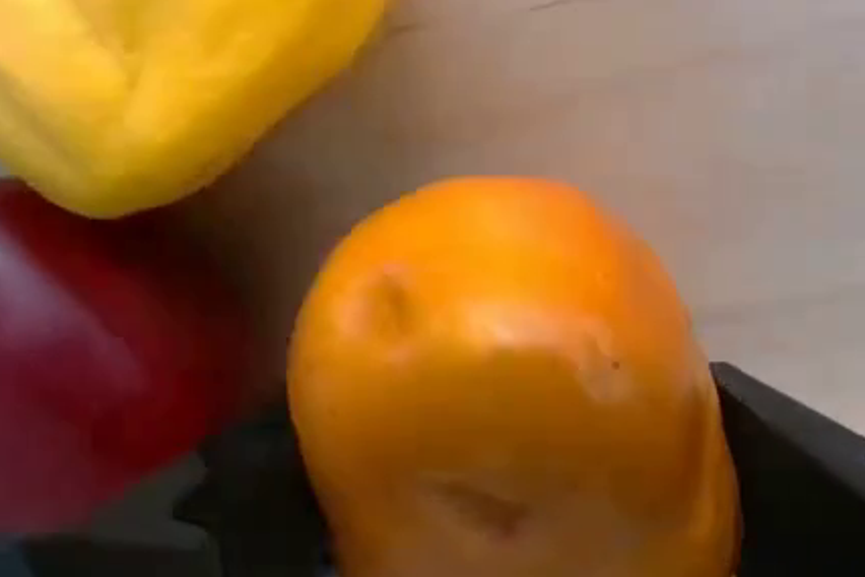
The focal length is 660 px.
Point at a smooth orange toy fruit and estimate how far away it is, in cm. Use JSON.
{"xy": [508, 413], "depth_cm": 7.2}
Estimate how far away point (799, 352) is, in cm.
13.9
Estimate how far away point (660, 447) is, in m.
0.077
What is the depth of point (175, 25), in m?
0.078
